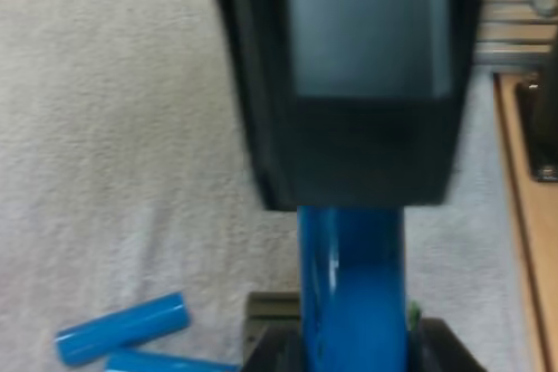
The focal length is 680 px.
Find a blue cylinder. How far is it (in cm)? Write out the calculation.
Location: (352, 307)
Edges: (301, 314), (406, 311)
Apparent size = sqrt((406 - 301)^2 + (314 - 311)^2) = 105 px
Physical size: about 1.5 cm
Depth = focal length * physical size / apparent size = 680 * 1.5 / 105 = 9.7 cm
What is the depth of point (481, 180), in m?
0.41
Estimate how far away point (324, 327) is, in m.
0.10
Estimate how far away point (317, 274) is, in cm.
9.6
